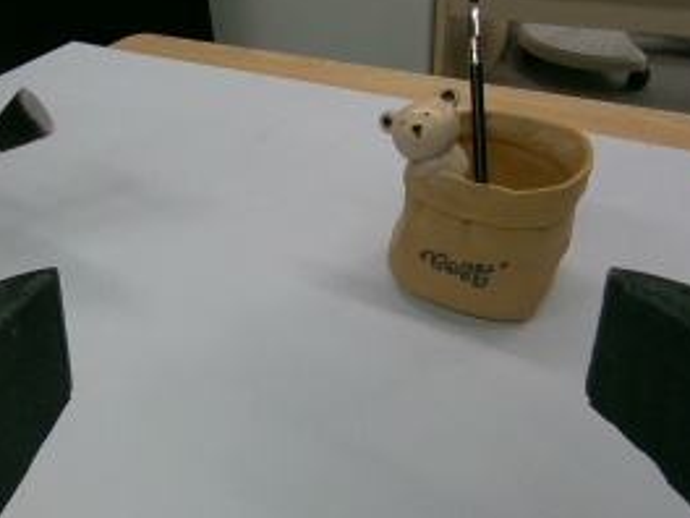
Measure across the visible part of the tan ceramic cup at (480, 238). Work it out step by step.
Real size ~ 9.7 cm
Opposite edges: (462, 312), (511, 116)
Apparent size = sqrt((511 - 462)**2 + (312 - 116)**2) = 202 px
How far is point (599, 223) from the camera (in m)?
0.32
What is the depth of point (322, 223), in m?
0.35
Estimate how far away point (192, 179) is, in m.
0.41
